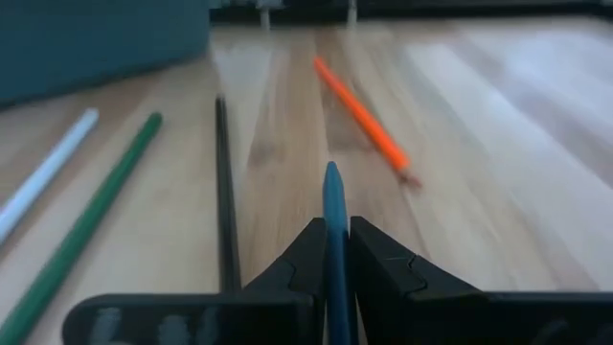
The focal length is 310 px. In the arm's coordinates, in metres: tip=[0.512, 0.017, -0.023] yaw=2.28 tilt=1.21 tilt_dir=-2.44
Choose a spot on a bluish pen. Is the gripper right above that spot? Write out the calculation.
Bluish pen: at (333, 207)
Going straight down, the gripper lands at: (338, 226)
Offset right in the picture: about -0.002 m
Offset up in the picture: about 0.003 m
Picture right, in the arm's axes = (cos(yaw), sin(yaw)) = (cos(2.28), sin(2.28)) = (-0.651, 0.759)
Picture up, in the arm's axes = (-sin(yaw), cos(yaw)) = (-0.759, -0.651)
Move = offset right * picture right + offset up * picture up = -0.002 * (-0.651, 0.759) + 0.003 * (-0.759, -0.651) = (-0.001, -0.003) m
Target = tip + move = (0.512, 0.017) + (-0.001, -0.003) = (0.511, 0.014) m
Length of the move = sqrt((-0.001)^2 + (-0.003)^2) = 0.003 m
Lined up (within 0.02 m)? 0.003 < 0.02, so yes
